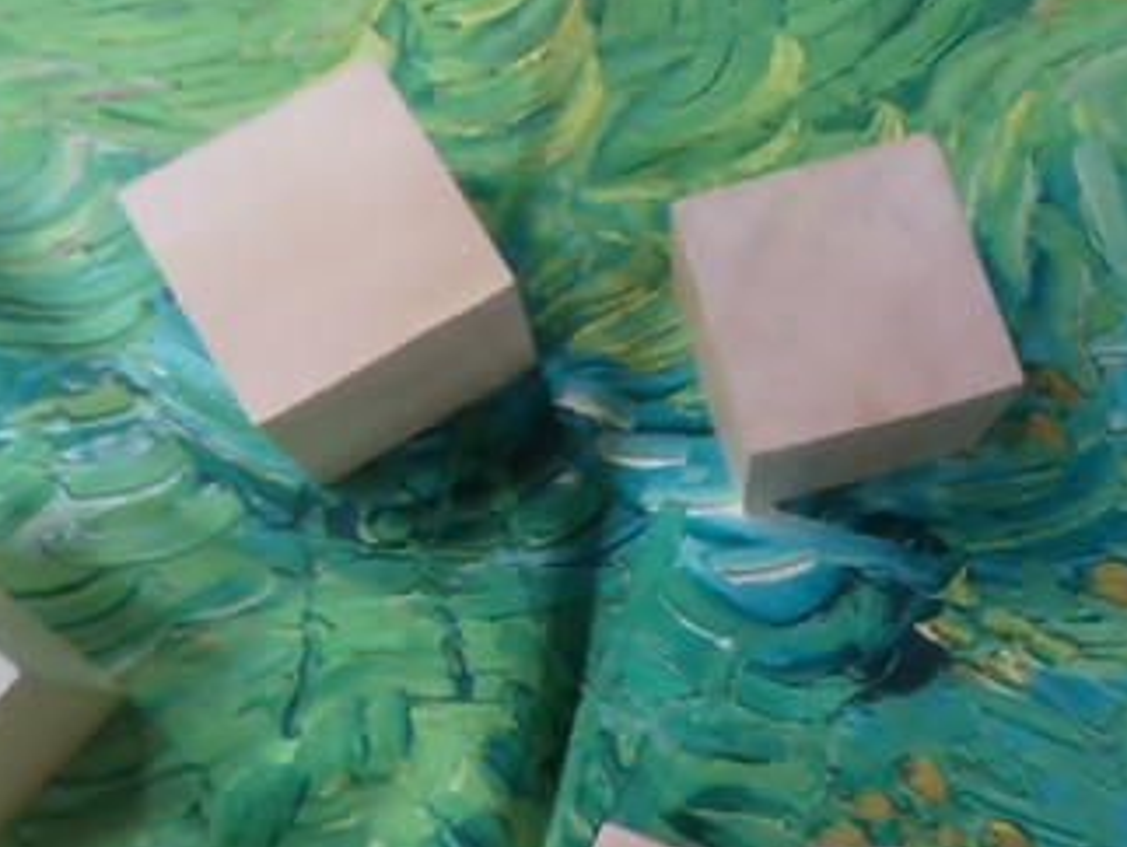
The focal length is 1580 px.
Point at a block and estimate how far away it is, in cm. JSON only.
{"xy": [316, 243], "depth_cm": 32.3}
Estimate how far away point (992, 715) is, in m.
0.37
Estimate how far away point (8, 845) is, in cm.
35.2
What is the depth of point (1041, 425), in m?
0.38
